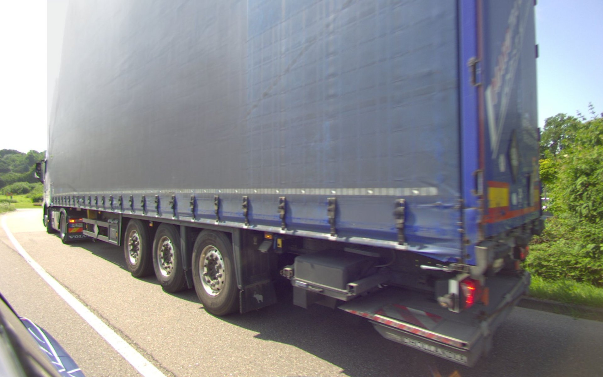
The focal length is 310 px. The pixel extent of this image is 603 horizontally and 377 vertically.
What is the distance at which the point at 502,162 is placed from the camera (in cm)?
167

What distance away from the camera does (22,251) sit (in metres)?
8.23

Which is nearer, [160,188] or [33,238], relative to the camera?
[160,188]

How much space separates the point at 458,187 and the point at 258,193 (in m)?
1.79

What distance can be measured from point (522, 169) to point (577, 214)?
0.98ft

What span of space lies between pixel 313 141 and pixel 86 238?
8.91 meters

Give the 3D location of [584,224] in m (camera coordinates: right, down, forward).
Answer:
(1.32, 0.16, 1.44)

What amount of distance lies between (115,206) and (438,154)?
6.04m

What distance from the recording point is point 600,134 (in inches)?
55.6

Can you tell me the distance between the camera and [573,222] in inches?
57.7

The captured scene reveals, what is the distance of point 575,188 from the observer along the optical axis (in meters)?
1.45

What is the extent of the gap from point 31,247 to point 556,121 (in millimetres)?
11824

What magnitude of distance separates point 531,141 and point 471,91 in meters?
0.41

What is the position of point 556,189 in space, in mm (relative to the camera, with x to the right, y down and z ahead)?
(1245, 8, 1505)

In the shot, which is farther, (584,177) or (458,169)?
(458,169)

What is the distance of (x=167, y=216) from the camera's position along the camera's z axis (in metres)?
4.40

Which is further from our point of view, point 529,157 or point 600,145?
point 529,157

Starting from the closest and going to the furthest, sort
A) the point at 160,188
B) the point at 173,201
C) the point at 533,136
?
the point at 533,136 → the point at 173,201 → the point at 160,188

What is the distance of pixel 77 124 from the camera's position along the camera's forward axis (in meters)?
8.38

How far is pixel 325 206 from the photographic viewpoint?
98.7 inches

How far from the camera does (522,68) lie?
161 centimetres

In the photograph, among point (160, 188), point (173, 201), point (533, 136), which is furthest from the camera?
point (160, 188)

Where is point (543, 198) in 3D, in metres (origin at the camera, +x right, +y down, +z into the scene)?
(1.21, 0.05, 1.53)
